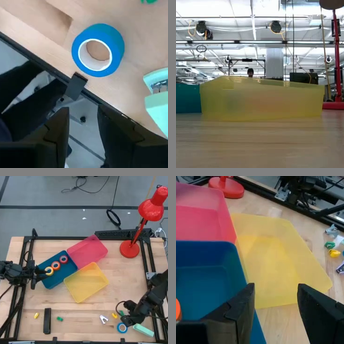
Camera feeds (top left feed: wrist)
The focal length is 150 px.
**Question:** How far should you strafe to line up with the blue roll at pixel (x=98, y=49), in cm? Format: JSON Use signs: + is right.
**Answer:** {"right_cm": 3.0}

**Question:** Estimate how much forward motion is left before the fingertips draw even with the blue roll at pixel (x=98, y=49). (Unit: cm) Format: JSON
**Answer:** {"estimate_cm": 11.5}

